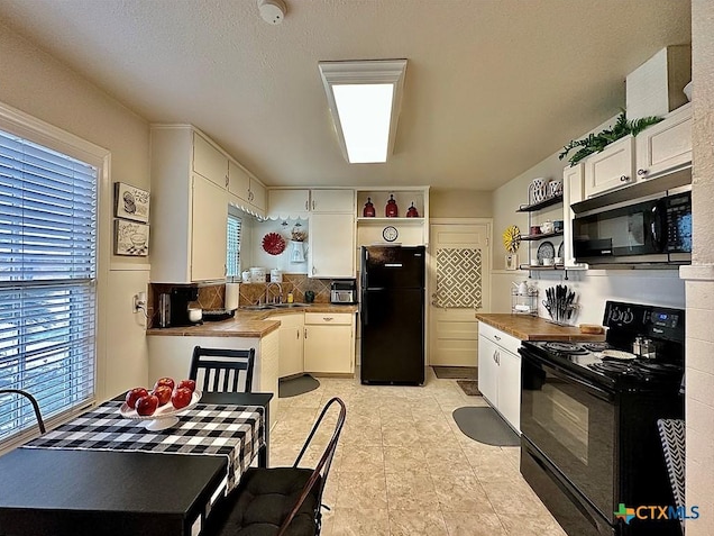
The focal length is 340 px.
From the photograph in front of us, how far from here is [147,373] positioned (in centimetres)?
263

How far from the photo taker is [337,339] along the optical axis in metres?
4.32

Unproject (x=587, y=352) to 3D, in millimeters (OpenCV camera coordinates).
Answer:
(1343, 490, 2003)

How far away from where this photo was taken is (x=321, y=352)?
14.2ft

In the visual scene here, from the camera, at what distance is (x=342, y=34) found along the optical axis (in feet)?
5.29

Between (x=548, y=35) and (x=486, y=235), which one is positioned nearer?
(x=548, y=35)

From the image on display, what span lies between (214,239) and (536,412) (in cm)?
286

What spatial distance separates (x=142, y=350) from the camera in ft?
8.40

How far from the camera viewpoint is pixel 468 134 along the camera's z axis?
9.20 feet

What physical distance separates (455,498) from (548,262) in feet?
6.79

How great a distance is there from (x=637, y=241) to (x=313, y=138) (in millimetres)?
2334

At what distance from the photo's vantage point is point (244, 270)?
4.77m

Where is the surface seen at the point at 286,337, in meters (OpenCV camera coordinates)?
(-0.83, 0.83, 4.09)

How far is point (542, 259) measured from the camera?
131 inches

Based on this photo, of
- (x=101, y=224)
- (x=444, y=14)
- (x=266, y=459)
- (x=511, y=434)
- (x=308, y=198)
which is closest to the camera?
(x=444, y=14)

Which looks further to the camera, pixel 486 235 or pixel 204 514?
pixel 486 235

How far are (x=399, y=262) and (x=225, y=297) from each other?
1.99 meters

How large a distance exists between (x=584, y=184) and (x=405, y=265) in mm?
2097

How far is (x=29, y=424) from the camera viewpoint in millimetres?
1718

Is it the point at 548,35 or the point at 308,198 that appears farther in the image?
the point at 308,198

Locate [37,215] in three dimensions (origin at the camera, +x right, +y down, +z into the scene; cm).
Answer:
(-163, -27, 176)

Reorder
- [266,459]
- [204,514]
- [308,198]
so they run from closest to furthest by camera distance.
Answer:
1. [204,514]
2. [266,459]
3. [308,198]

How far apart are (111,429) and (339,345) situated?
3041 millimetres
